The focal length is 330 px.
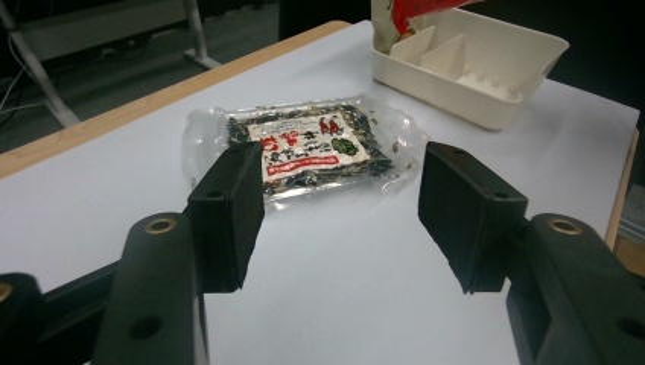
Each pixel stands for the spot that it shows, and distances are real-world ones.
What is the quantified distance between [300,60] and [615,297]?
1.847 feet

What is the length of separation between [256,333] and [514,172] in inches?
13.24

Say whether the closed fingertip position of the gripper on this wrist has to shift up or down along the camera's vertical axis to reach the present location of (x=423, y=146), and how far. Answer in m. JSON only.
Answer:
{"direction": "up", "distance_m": 0.037}

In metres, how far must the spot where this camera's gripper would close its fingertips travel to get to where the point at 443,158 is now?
0.033

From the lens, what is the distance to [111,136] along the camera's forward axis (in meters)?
0.395

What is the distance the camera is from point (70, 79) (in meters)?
1.704

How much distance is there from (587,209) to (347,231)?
0.876ft

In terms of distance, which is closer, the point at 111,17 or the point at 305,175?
the point at 305,175

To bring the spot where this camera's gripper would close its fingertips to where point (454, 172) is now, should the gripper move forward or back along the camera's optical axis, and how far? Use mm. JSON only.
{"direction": "back", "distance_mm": 17}

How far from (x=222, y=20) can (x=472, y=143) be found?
2.450 meters

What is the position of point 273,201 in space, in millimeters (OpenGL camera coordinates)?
(-48, -18, -323)

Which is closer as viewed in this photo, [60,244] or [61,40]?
[60,244]

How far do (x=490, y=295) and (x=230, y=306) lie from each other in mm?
214

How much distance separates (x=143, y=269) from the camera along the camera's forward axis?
0.202ft

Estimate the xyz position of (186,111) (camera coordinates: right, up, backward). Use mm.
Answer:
(-181, 95, -438)

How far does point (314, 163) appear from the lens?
1.156 feet

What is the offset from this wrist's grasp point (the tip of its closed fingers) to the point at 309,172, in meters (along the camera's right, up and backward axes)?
(-0.018, 0.006, -0.235)

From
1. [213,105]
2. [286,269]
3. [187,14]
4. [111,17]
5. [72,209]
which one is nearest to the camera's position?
[286,269]

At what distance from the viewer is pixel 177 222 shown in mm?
76

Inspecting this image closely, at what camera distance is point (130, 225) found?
1.003 ft

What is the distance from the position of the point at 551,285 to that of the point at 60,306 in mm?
95

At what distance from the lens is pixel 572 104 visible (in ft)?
1.671

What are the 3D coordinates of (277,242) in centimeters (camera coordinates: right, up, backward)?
(-4.1, -5.4, -30.2)

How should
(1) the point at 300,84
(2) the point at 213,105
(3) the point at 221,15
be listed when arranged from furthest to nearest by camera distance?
(3) the point at 221,15, (1) the point at 300,84, (2) the point at 213,105

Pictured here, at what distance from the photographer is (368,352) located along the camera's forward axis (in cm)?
24.0

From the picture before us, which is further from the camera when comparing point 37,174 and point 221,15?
point 221,15

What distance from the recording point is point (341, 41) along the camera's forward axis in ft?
2.059
